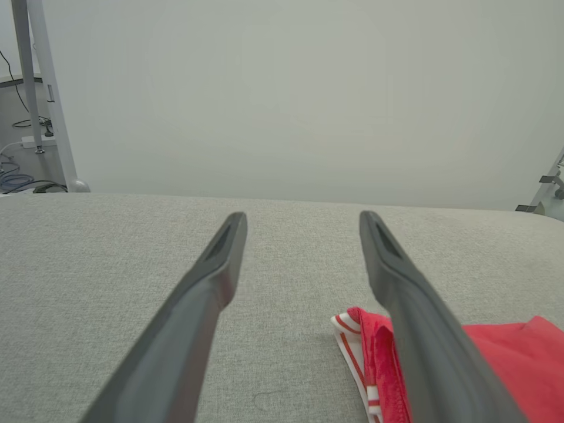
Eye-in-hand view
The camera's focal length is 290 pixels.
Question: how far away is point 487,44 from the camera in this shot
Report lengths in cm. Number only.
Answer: 55.0

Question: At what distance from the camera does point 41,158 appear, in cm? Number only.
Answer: 132.2

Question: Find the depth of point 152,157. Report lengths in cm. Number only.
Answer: 66.3

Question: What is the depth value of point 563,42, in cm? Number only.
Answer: 54.6

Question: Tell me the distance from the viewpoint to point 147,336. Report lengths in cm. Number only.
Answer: 6.2

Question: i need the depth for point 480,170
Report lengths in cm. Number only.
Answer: 70.7

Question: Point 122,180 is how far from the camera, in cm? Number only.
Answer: 69.3

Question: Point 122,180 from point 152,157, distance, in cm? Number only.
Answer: 10.2

